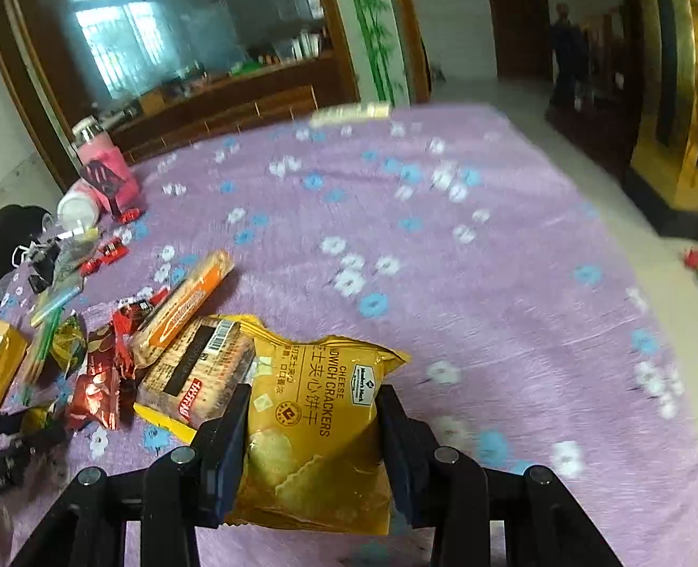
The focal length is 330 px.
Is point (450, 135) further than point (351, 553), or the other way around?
point (450, 135)

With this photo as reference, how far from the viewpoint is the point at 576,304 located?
0.195 metres

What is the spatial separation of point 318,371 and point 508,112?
10.718 ft

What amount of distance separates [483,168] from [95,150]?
587 mm

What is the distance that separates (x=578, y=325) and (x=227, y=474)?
0.220m

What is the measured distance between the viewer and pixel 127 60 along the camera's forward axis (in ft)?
6.023

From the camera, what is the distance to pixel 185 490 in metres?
0.060

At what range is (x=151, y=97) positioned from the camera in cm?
107.6

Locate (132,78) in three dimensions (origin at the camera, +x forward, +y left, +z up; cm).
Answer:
(193.5, 175.0, 180.3)

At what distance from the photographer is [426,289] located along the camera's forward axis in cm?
23.6

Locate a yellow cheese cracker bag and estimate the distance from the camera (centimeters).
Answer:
(319,416), 9.6 centimeters

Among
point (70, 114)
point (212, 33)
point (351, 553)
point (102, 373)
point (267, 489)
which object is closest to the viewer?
point (267, 489)

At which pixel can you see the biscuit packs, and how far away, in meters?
[198, 368], 0.194 meters

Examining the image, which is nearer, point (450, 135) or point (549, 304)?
point (549, 304)

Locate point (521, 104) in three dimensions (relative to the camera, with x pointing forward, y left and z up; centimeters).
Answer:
(264.1, -178.0, 181.6)

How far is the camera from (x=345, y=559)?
4.64 inches

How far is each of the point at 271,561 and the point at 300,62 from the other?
1.188 metres

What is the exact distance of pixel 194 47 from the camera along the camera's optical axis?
86.12 inches

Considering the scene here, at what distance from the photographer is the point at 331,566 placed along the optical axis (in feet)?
0.380
